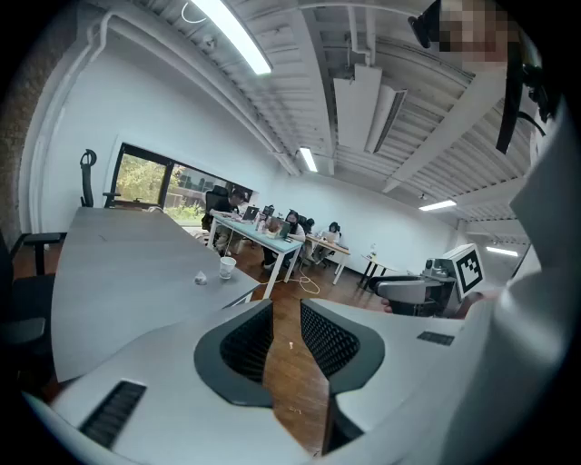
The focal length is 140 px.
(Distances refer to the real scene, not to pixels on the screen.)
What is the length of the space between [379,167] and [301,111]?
2.430m

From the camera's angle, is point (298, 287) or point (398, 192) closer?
point (298, 287)

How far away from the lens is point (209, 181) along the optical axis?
267.0cm

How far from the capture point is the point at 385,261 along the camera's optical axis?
3.794m

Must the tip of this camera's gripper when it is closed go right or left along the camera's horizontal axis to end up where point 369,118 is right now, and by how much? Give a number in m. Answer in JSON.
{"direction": "right", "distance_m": 1.052}

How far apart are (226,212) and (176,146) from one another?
1.375 meters

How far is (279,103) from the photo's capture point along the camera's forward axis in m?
1.993

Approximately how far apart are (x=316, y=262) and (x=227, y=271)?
10.625 ft

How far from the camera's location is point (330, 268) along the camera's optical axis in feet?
12.549

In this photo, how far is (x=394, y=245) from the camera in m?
3.736

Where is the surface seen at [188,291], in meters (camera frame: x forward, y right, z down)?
(0.426, -0.379, 0.229)

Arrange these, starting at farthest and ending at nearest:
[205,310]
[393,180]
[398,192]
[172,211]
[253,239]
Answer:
[398,192] > [393,180] > [172,211] > [253,239] > [205,310]

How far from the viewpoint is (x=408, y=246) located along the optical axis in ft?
11.805

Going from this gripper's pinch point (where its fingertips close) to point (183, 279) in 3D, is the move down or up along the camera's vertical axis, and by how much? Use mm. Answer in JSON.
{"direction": "down", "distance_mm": 149}

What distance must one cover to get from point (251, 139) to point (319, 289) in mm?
3745

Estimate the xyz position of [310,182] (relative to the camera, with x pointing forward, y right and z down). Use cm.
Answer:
(451.8, 73.2, -167.2)

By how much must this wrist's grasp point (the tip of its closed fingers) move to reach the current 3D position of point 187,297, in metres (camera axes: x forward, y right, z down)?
(0.287, -0.370, 0.186)

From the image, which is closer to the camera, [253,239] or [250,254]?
[253,239]

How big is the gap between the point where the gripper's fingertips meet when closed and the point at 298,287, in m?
2.285

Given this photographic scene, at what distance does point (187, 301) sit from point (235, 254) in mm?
2250

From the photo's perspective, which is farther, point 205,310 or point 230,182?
point 230,182

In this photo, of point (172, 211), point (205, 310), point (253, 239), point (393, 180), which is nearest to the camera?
point (205, 310)

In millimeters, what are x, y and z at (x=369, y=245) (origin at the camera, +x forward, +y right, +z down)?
(3959, 2541, 473)

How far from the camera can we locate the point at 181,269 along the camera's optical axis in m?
0.517

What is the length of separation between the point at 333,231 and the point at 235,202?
2524 mm

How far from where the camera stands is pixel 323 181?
14.440 ft

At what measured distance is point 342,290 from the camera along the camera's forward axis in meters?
2.636
